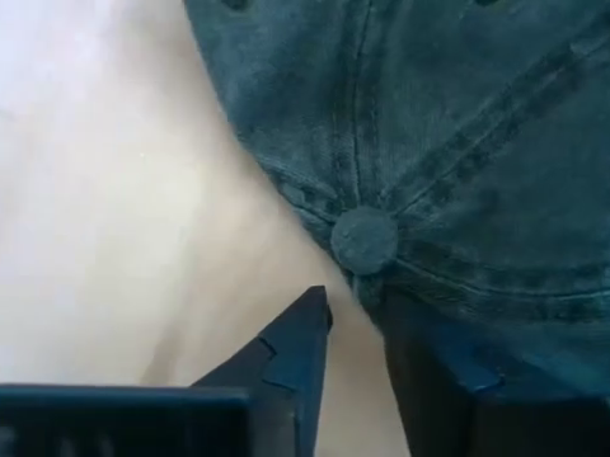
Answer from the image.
| pixel column 540, row 156 camera range (cm) | 8.4 |
| pixel column 399, row 324 distance to camera (cm) | 8.2 |
| estimated depth of pixel column 436, row 64 (cm) | 8.6 |
| measured distance pixel column 526, row 281 to pixel column 436, row 64 (cm) | 4.9 |
